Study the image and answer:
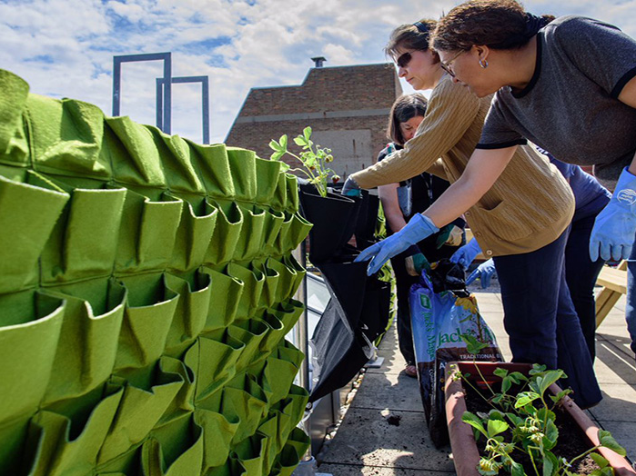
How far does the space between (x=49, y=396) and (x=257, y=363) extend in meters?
0.73

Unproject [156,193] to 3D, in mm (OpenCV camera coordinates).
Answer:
(-260, -71, 811)

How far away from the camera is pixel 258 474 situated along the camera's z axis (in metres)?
1.20

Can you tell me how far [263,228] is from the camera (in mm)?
1251

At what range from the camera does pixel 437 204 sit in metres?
2.13

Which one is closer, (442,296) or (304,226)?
(304,226)

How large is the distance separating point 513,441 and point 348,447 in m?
0.91

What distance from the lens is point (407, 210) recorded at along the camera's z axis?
3.26m

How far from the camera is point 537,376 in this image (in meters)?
1.51

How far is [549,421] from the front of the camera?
4.49 feet

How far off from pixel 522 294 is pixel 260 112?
831 inches

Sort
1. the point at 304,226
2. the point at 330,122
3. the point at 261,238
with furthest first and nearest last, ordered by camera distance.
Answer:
the point at 330,122 → the point at 304,226 → the point at 261,238

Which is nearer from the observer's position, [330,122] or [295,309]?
[295,309]

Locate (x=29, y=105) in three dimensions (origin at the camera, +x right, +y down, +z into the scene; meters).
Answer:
(-0.34, -0.16, 0.59)

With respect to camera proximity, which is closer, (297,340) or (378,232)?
(297,340)

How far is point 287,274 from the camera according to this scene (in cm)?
149

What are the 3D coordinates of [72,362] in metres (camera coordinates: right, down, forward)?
(-0.31, 0.16, 0.63)

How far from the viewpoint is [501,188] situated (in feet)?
6.94

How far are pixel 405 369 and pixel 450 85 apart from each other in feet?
6.49

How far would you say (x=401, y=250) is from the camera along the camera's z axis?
7.04 feet

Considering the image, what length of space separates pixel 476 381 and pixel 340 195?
0.88 metres

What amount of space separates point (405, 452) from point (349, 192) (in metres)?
1.17

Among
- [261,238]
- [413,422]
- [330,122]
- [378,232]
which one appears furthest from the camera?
[330,122]
